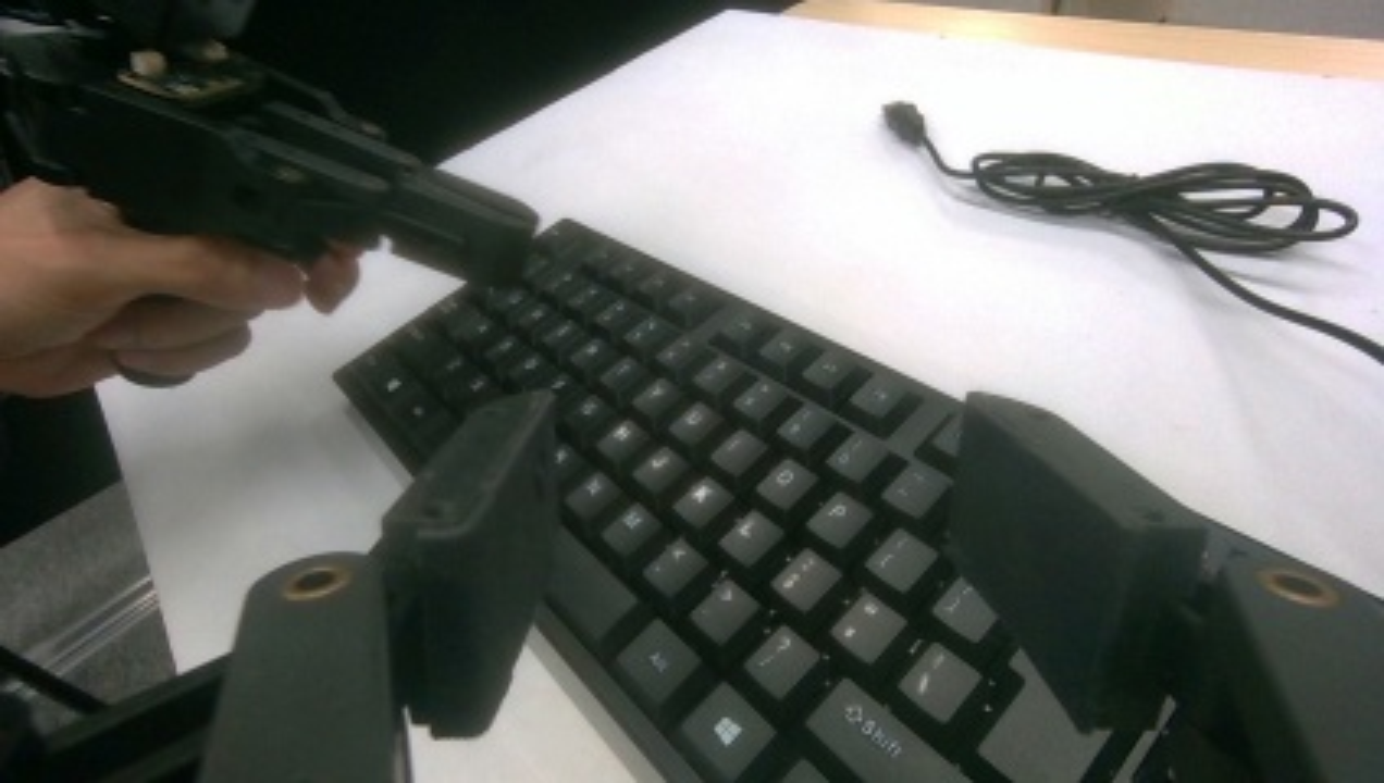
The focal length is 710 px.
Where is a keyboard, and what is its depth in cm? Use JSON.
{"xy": [765, 621], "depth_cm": 17.2}
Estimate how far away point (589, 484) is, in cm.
21.3
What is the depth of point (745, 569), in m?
0.18
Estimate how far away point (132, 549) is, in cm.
118.7
